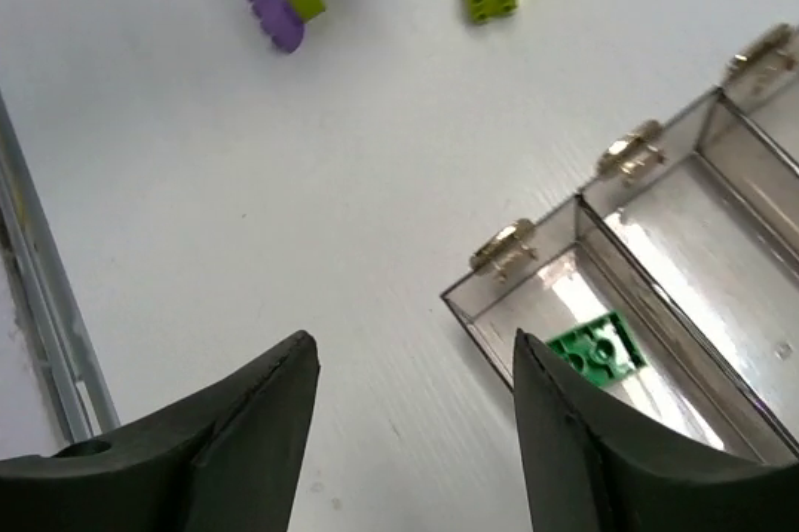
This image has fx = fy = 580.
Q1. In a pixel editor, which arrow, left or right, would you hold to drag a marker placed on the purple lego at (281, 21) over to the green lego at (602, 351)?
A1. Right.

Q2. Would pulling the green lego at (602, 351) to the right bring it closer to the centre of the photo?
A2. No.

